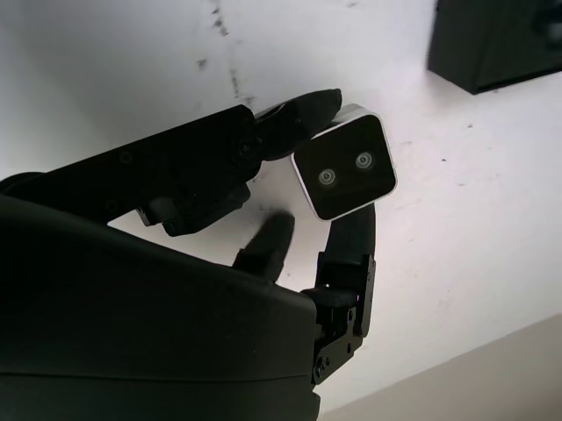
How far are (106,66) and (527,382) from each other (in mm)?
977

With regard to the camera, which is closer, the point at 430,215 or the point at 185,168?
the point at 185,168

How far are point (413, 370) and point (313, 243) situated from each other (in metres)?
0.443

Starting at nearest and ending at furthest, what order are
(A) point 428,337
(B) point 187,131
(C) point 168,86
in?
1. (B) point 187,131
2. (C) point 168,86
3. (A) point 428,337

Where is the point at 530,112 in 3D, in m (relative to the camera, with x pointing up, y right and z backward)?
(0.069, 0.170, -0.240)

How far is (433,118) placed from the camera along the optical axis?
8.47 inches

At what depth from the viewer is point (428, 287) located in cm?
37.8

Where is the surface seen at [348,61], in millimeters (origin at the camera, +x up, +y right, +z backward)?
(75, 30, -173)

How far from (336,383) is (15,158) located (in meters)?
0.486

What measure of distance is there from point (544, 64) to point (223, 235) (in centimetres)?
19.6

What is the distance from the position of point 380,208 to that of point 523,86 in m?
0.120

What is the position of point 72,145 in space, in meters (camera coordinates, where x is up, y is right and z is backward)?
(0.031, -0.100, -0.159)

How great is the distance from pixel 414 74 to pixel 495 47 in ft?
0.154

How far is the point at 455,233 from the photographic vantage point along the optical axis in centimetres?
31.7

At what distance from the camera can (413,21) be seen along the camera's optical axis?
0.169m

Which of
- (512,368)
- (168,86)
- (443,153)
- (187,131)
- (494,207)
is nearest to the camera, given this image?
(187,131)

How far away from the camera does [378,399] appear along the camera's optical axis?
61.7cm

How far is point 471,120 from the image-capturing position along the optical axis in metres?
0.226

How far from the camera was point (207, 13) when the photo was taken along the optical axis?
14.0 cm

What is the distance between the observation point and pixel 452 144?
236mm

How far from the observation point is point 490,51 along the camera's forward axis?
0.148m

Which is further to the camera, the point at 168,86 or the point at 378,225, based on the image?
the point at 378,225

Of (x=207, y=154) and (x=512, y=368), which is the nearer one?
(x=207, y=154)
